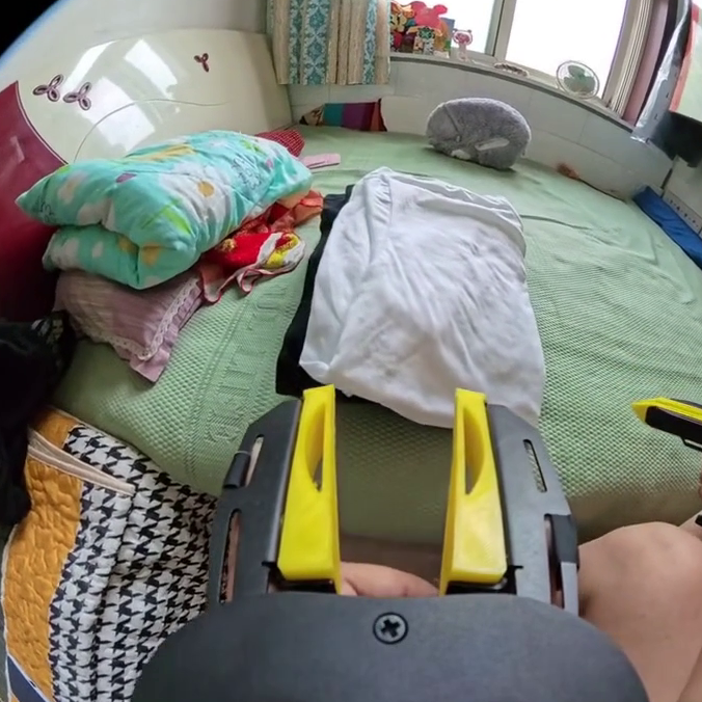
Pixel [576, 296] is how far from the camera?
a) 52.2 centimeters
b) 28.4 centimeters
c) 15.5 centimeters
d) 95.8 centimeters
a
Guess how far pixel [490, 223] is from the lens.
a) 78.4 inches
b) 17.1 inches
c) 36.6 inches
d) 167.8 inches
b
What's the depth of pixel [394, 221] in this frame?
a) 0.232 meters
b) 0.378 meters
b
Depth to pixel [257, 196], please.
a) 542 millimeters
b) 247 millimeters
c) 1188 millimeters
a
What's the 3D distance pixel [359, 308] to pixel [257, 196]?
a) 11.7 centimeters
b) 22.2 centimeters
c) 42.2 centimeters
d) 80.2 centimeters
c
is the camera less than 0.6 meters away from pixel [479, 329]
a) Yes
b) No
a
